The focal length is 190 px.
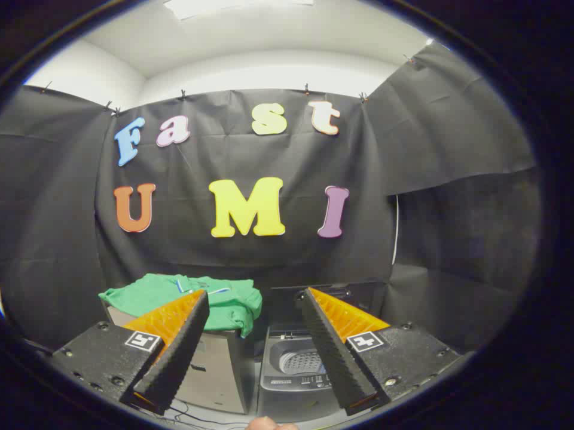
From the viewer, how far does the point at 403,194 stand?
0.847m

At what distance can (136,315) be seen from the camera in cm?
24.0

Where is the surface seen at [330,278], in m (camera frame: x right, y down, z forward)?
(0.247, 0.390, 0.973)

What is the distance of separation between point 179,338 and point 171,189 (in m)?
0.941

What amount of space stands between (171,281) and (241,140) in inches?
30.66

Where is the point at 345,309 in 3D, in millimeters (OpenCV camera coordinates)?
(42, 71, 110)

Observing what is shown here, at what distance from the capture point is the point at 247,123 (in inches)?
34.15

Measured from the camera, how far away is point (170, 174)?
0.817m

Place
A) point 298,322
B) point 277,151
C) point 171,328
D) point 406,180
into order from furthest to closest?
point 277,151 → point 406,180 → point 298,322 → point 171,328

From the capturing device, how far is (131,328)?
0.058m

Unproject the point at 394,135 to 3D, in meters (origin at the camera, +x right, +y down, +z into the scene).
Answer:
(0.552, -0.449, 0.766)

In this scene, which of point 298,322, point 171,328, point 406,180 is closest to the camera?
point 171,328

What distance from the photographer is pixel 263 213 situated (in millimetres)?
884

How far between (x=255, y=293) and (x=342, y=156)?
2.735 ft

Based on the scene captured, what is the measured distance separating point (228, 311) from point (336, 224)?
0.732 metres

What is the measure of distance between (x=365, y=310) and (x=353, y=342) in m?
0.597

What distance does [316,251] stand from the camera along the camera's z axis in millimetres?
949

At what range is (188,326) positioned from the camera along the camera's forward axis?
8.1 cm

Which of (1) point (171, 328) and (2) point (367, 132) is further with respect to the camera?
(2) point (367, 132)

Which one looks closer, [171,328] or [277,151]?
[171,328]

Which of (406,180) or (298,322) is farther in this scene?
(406,180)

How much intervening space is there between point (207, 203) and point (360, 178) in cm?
78.3

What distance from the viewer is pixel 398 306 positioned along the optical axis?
0.736 m
